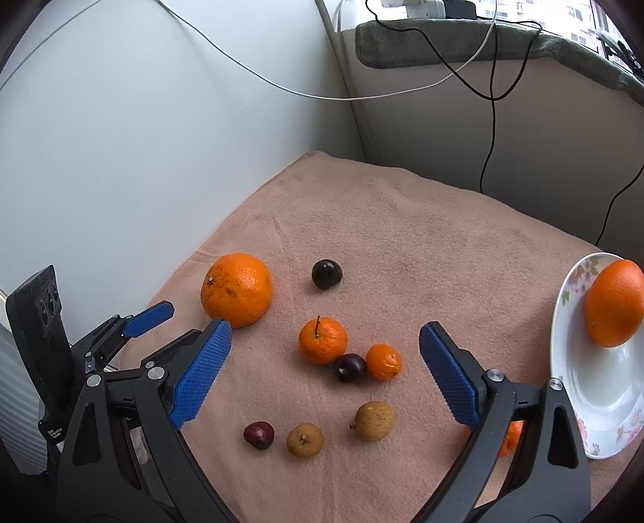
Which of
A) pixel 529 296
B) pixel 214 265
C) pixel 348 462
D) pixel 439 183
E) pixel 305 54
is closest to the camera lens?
pixel 348 462

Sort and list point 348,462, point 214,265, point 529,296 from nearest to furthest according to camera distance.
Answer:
point 348,462
point 529,296
point 214,265

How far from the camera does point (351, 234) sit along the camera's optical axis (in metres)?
0.258

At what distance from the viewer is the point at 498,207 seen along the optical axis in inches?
8.59

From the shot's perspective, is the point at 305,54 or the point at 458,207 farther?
the point at 305,54

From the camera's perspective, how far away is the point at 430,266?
207 millimetres

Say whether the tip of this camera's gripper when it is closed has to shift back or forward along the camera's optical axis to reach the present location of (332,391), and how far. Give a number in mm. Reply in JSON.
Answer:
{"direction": "forward", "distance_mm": 39}

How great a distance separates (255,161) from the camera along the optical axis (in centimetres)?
33.5

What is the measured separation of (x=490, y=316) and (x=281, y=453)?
0.196 metres

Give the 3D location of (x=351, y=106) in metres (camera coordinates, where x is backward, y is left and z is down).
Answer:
(-0.429, -0.055, -0.293)

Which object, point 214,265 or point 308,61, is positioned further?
point 308,61

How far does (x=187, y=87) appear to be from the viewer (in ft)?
0.696

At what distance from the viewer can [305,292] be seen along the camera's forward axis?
0.232 metres

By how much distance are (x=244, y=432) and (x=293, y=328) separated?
0.101 m

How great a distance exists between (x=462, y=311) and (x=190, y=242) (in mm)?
328

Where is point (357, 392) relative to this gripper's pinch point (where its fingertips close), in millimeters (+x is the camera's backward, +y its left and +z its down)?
(-34, -24, 67)

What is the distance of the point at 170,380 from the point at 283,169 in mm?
362

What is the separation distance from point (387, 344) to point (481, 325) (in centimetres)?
7.9

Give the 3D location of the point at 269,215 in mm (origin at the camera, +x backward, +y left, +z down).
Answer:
(-321, 71, -51)

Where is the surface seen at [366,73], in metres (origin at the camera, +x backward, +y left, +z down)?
(-0.341, -0.074, -0.314)

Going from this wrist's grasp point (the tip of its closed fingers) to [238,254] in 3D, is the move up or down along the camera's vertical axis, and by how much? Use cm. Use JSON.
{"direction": "up", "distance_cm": 3.6}

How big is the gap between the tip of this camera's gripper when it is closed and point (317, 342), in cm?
5.1

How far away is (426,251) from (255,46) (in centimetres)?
34.4

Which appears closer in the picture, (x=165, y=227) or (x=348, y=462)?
(x=348, y=462)

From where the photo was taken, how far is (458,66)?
0.230 metres

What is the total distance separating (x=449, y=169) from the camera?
37.9 cm

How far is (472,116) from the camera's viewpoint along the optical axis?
275 mm
